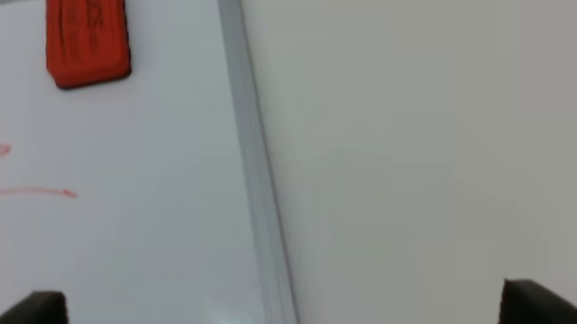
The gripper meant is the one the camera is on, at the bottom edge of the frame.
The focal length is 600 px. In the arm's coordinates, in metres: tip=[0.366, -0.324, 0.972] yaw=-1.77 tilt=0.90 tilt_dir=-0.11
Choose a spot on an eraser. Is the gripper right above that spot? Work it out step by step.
Eraser: at (88, 25)
Where the gripper would land: below the picture
Offset right in the picture ≈ -0.147 m
Offset up in the picture ≈ 0.273 m
Picture right, in the arm's axes = (cos(yaw), sin(yaw)) = (cos(-1.77), sin(-1.77)) = (-0.198, -0.980)
Picture up, in the arm's axes = (-sin(yaw), cos(yaw)) = (0.980, -0.198)
Move = offset right × picture right + offset up × picture up = -0.147 × (-0.198, -0.980) + 0.273 × (0.980, -0.198) = (0.297, 0.090) m
Goal = tip + move = (0.366, -0.324) + (0.297, 0.090) = (0.663, -0.234) m
Distance to move = √(0.297² + 0.090²) = 0.310 m
Lined up (within 0.02 m)? 0.310 ≥ 0.02, so no
